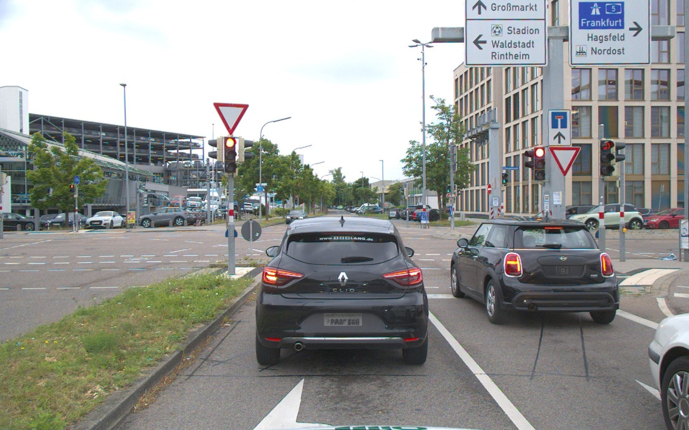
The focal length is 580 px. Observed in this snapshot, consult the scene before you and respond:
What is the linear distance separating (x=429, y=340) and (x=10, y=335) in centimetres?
512

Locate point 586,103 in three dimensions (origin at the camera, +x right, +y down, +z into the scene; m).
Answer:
(23.16, -10.07, 56.65)

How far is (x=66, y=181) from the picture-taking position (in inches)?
1680

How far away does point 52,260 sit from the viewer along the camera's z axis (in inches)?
742

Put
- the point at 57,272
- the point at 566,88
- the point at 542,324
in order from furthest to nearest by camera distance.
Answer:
1. the point at 566,88
2. the point at 57,272
3. the point at 542,324

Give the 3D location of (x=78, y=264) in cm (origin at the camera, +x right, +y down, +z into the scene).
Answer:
(-805, 151, 1718)

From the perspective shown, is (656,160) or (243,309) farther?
(656,160)

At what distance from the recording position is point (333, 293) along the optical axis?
5108mm

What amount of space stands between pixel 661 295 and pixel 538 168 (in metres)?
4.97

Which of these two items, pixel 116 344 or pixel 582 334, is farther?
pixel 582 334

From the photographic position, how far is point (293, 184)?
67.2 m

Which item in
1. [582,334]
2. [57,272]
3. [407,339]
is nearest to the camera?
[407,339]

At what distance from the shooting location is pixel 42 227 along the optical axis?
4539cm

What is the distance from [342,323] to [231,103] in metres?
9.40

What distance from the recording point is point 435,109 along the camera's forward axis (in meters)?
57.7

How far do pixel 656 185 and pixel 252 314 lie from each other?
192 feet

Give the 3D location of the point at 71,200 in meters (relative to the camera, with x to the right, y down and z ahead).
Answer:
(-20.23, -0.77, 42.08)

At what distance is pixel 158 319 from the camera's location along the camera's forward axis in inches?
288

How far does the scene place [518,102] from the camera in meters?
67.7

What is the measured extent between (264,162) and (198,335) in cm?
4915

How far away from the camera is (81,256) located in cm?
2016

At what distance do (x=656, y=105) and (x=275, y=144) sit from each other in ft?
124
